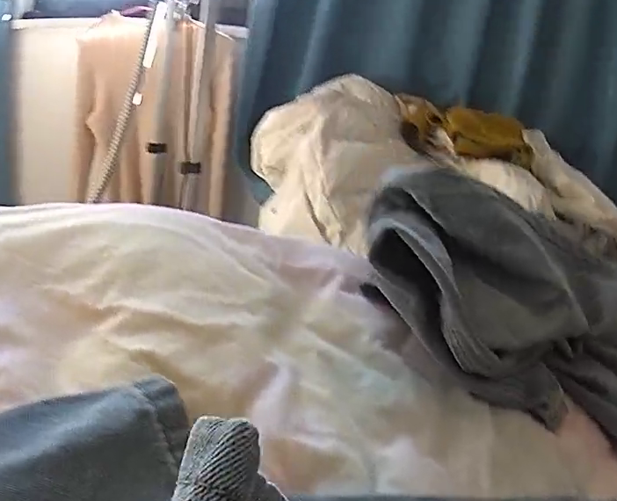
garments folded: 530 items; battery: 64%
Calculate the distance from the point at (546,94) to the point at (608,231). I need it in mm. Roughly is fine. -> 554
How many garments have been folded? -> 530 items have been folded.
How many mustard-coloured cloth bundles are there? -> There is one mustard-coloured bundle, on top of the cream heap.
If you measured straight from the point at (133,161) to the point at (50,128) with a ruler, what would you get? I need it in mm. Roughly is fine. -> 284
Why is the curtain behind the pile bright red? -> The curtain isn't red; it's a dark teal-blue.
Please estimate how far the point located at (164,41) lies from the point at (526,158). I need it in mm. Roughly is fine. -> 816
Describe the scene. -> A pale, softly multicoloured cloth, probably bedding, spreads across the view with grey garments lying on it. Behind it is a heap of cream and mustard-coloured fabric in front of a curtain. At the back left, a light peach garment hangs near some metal poles and a ribbed hose.
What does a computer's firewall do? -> Filters network traffic to block unwanted connections.
